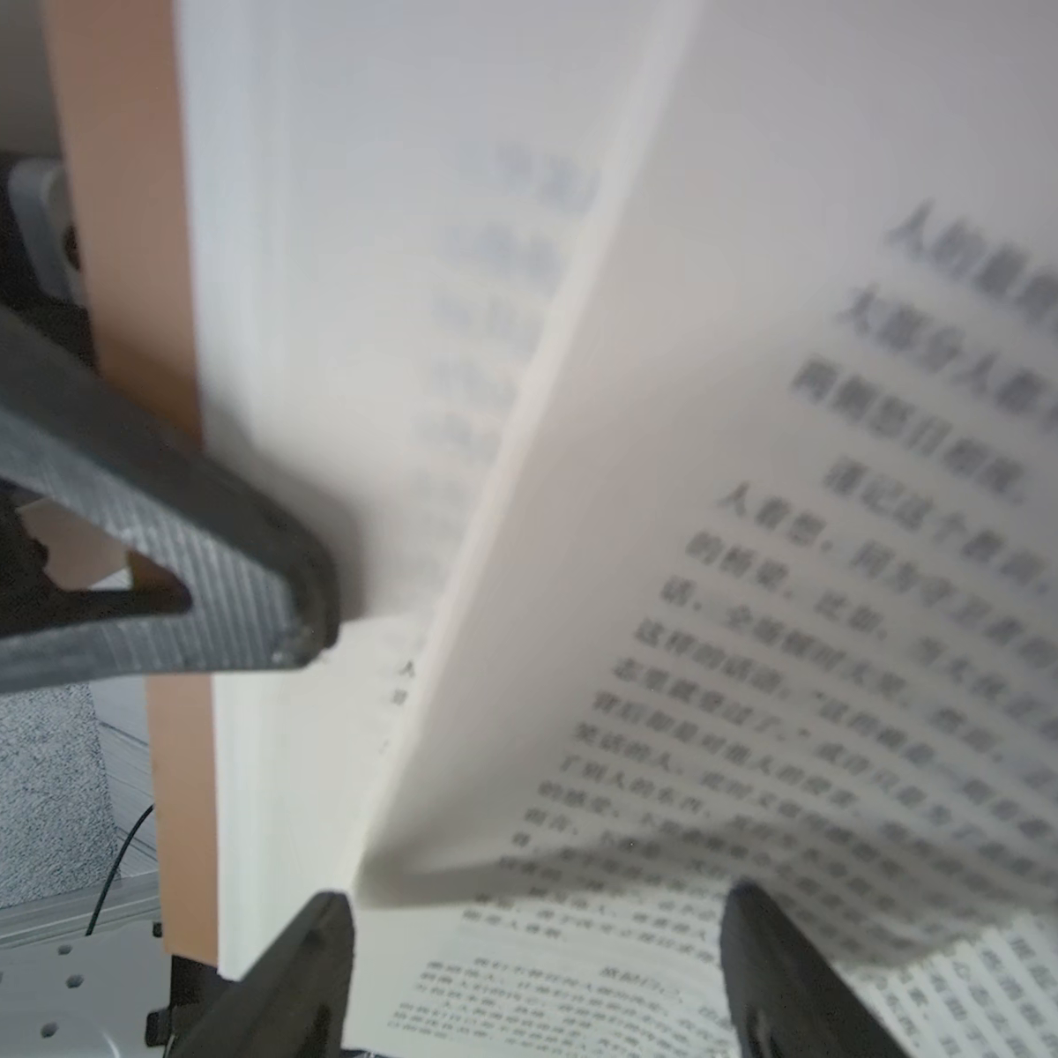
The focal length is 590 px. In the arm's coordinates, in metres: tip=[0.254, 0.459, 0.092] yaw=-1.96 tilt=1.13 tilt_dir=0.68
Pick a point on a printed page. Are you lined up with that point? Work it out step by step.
Printed page: at (917, 592)
Spot straight below the gripper: (576, 875)
Offset right in the picture: about 0.045 m
Offset up in the picture: about 0.046 m
Picture right, in the arm's axes = (cos(yaw), sin(yaw)) = (cos(-1.96), sin(-1.96)) = (-0.379, -0.925)
Picture up, in the arm's axes = (-sin(yaw), cos(yaw)) = (0.925, -0.379)
Move = offset right * picture right + offset up * picture up = 0.045 * (-0.379, -0.925) + 0.046 * (0.925, -0.379) = (0.025, -0.059) m
New position = tip + move = (0.254, 0.459) + (0.025, -0.059) = (0.279, 0.400) m
Distance to move = sqrt(0.025^2 + (-0.059)^2) = 0.064 m
Lined up (within 0.02 m)? 0.064 >= 0.02, so no
